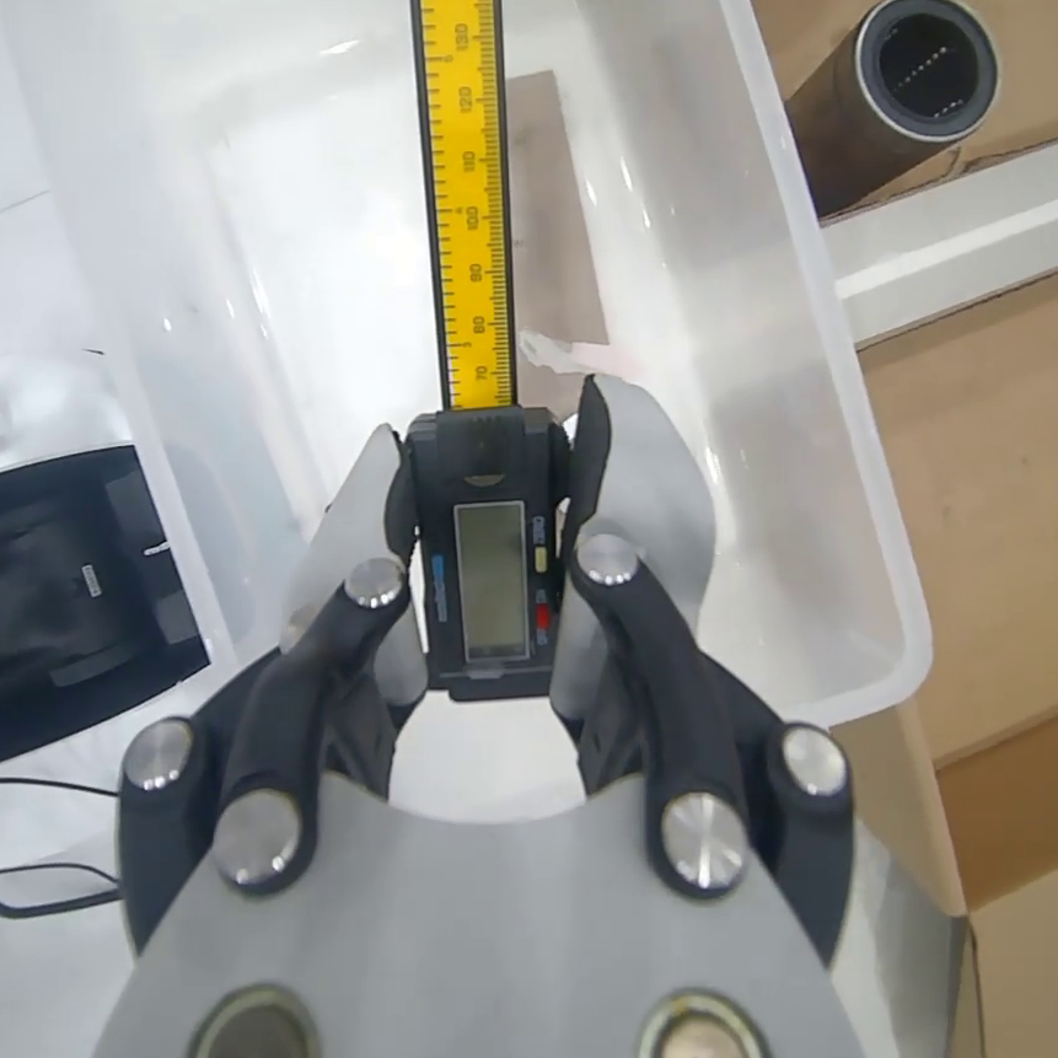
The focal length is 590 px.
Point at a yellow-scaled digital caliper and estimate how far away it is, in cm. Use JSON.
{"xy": [457, 183], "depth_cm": 11.1}
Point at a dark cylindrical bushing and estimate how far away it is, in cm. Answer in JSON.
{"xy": [906, 92], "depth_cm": 19.6}
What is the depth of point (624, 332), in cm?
25.0
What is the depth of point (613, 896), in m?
0.054
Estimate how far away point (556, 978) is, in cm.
4.8
